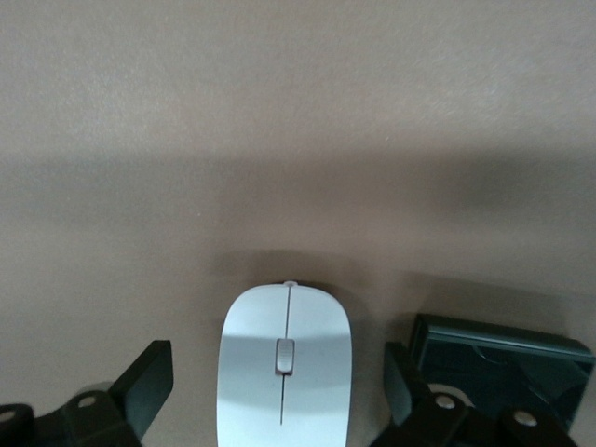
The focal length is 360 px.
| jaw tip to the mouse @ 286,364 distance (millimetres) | 20 |
